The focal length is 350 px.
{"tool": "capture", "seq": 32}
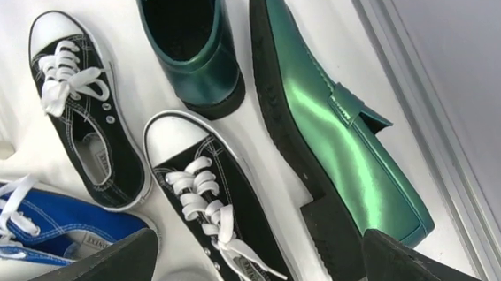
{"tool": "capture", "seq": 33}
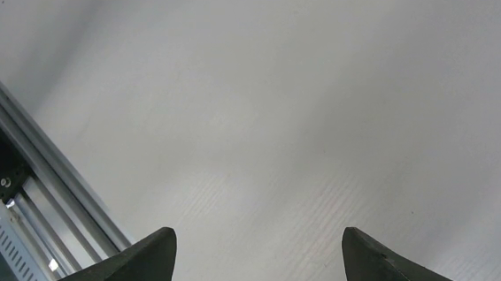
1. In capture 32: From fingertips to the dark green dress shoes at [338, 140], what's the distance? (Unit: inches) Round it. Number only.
7
